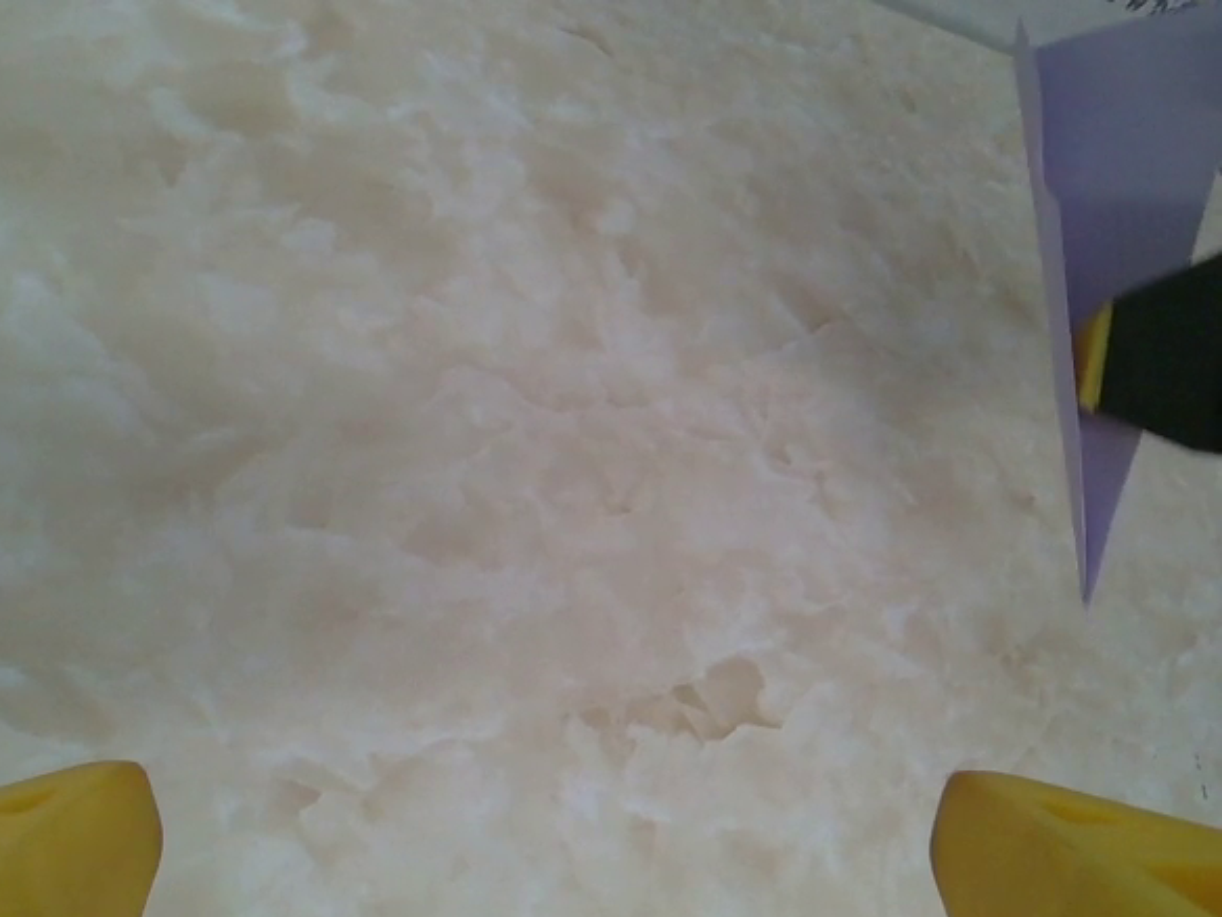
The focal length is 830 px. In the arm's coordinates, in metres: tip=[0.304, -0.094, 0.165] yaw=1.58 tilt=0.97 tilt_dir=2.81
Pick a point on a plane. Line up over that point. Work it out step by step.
Plane: at (1118, 189)
Where the gripper would land: (298, 853)
Gap right in the picture ≈ 0.210 m
Gap up in the picture ≈ 0.198 m
Picture right, in the arm's axes = (cos(yaw), sin(yaw)) = (cos(1.58), sin(1.58)) = (-0.009, 1.000)
Picture up, in the arm's axes = (-sin(yaw), cos(yaw)) = (-1.000, -0.009)
Move = gap right · picture right + gap up · picture up = 0.210 · (-0.009, 1.000) + 0.198 · (-1.000, -0.009) = (-0.200, 0.208) m
Goal = tip + move = (0.304, -0.094) + (-0.200, 0.208) = (0.104, 0.114) m
Length of the move = √((-0.200)² + 0.208²) = 0.289 m
Lined up to begin with (within 0.02 m)? 0.289 ≥ 0.02, so no
